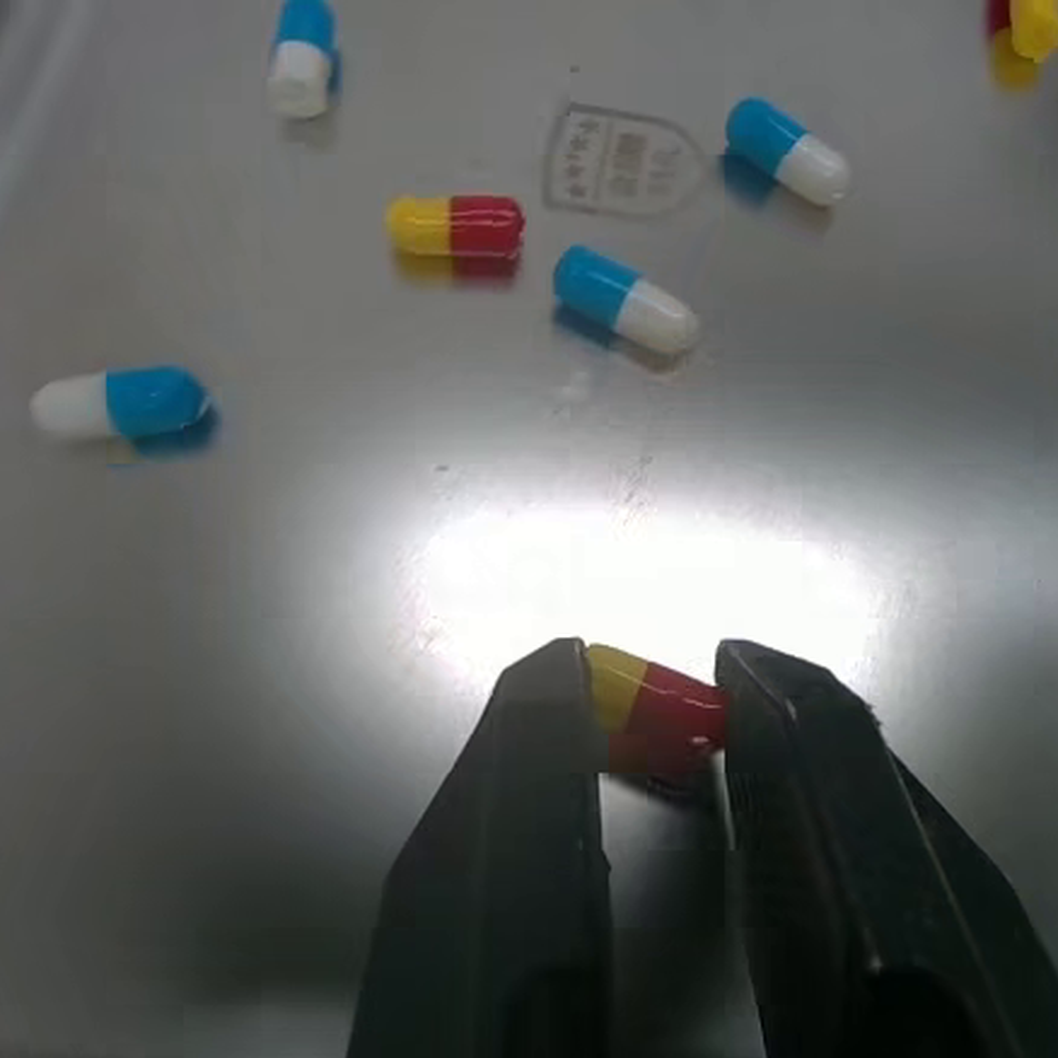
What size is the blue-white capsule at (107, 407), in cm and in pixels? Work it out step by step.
Physical span ≈ 2.0 cm
Endpoints: (32, 413), (208, 399)
Span in the image = √((208 − 32)² + (413 − 399)²) = 177 px
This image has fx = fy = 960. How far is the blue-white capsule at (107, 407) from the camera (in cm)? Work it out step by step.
Distance = focal length × physical span ÷ span in the image = 960 × 2.0 ÷ 177 = 10.8 cm
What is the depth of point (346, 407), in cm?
12.0
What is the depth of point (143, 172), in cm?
13.1
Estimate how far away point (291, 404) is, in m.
0.120
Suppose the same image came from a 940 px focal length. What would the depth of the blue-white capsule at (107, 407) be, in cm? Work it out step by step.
Distance = focal length × physical span ÷ span in the image = 940 × 2.0 ÷ 177 = 10.6 cm
